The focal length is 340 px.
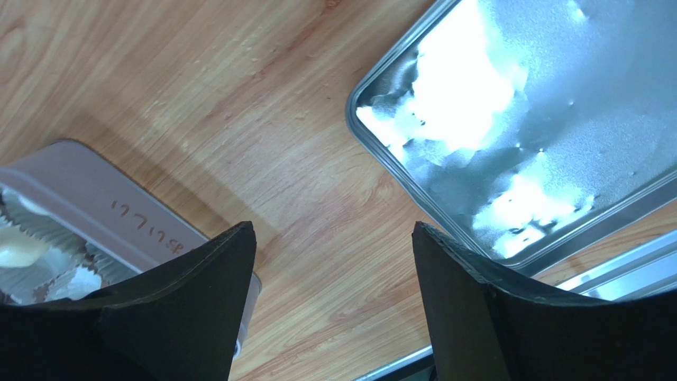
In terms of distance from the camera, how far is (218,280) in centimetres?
10.2

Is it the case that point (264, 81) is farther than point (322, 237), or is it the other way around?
point (322, 237)

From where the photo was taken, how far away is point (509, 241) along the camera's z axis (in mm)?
242

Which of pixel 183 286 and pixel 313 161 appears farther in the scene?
pixel 313 161

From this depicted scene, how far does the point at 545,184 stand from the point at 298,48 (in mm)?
177

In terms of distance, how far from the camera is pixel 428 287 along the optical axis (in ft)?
0.398

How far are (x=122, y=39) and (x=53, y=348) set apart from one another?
198 millimetres

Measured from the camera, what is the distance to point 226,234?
0.400 ft

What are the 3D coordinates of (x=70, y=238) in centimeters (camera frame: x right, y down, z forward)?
(-17.6, 3.3, 22.5)

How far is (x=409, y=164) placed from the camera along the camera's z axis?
0.219 metres

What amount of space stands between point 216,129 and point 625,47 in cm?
23.7

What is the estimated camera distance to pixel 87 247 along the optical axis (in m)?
0.229

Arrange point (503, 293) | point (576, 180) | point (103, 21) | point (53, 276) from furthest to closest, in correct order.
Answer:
point (53, 276) → point (576, 180) → point (103, 21) → point (503, 293)

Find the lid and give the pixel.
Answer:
(548, 151)

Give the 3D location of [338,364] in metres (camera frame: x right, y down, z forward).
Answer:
(0.004, 0.163, 0.316)

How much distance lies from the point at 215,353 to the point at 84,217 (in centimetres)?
14.5

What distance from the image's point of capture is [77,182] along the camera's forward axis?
0.661ft

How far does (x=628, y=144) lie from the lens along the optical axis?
0.206 m
